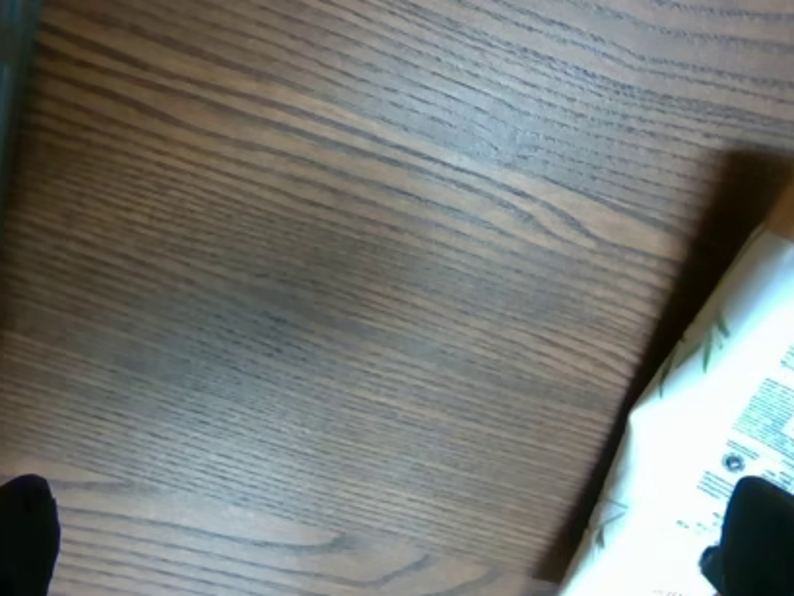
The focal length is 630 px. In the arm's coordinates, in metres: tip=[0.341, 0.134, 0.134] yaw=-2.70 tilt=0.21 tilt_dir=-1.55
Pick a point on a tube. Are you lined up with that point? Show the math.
Tube: at (754, 402)
Spot straight below the gripper: (344, 278)
Offset right in the picture ≈ 0.149 m
Offset up in the picture ≈ -0.043 m
Picture right, in the arm's axes = (cos(yaw), sin(yaw)) = (cos(-2.70), sin(-2.70)) = (-0.904, -0.427)
Picture up, in the arm's axes = (-sin(yaw), cos(yaw)) = (0.427, -0.904)
Move = offset right × picture right + offset up × picture up = 0.149 × (-0.904, -0.427) + (-0.043) × (0.427, -0.904) = (-0.153, -0.025) m
New position = tip + move = (0.341, 0.134) + (-0.153, -0.025) = (0.188, 0.109) m
Length of the move = √((-0.153)² + (-0.025)²) = 0.155 m
Lined up (within 0.02 m)? 0.155 ≥ 0.02, so no
